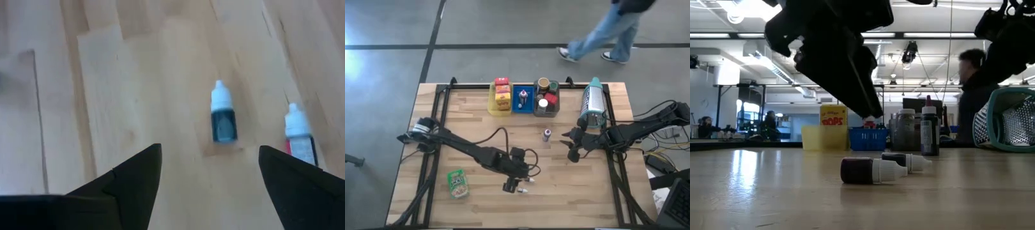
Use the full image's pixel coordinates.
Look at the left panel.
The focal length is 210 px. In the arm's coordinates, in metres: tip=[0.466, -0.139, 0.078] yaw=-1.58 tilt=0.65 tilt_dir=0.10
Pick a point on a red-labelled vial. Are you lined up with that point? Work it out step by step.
Red-labelled vial: at (298, 138)
Where the gripper would land if lowered straight down: (211, 161)
Gap right in the picture ≈ 0.062 m
Gap up in the picture ≈ 0.015 m
Picture right, in the arm's axes = (cos(yaw), sin(yaw)) = (cos(-1.58), sin(-1.58)) = (-0.009, -1.000)
Picture up, in the arm's axes = (-sin(yaw), cos(yaw)) = (1.000, -0.009)
Move = gap right × picture right + gap up × picture up = 0.062 × (-0.009, -1.000) + 0.015 × (1.000, -0.009) = (0.014, -0.062) m
New position = tip + move = (0.466, -0.139) + (0.014, -0.062) = (0.480, -0.201) m
Distance to move = √(0.014² + (-0.062)²) = 0.064 m
Lined up (within 0.02 m)? 0.064 ≥ 0.02, so no
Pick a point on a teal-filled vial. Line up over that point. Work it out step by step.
Teal-filled vial: at (224, 119)
Where the gripper would land if lowered straight down: (211, 161)
Gap right in the picture ≈ 0.010 m
Gap up in the picture ≈ 0.029 m
Picture right, in the arm's axes = (cos(yaw), sin(yaw)) = (cos(-1.58), sin(-1.58)) = (-0.009, -1.000)
Picture up, in the arm's axes = (-sin(yaw), cos(yaw)) = (1.000, -0.009)
Move = gap right × picture right + gap up × picture up = 0.010 × (-0.009, -1.000) + 0.029 × (1.000, -0.009) = (0.029, -0.010) m
New position = tip + move = (0.466, -0.139) + (0.029, -0.010) = (0.495, -0.149) m
Distance to move = √(0.029² + (-0.010)²) = 0.031 m
Lined up to begin with (within 0.02 m)? 0.031 ≥ 0.02, so no
